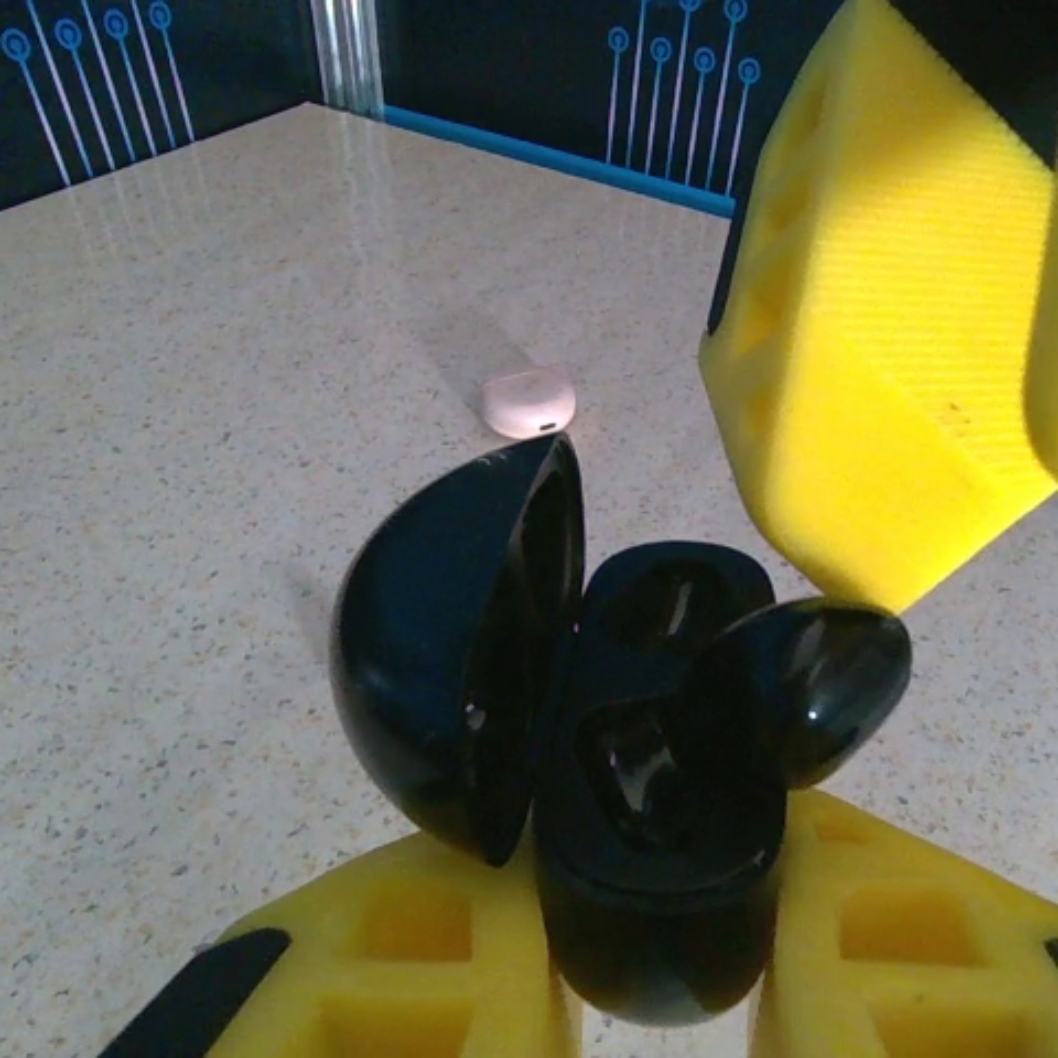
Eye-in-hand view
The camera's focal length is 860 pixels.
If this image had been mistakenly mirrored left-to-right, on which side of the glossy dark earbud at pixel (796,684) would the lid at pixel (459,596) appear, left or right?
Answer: right
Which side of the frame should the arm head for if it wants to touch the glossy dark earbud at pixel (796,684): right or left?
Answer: right
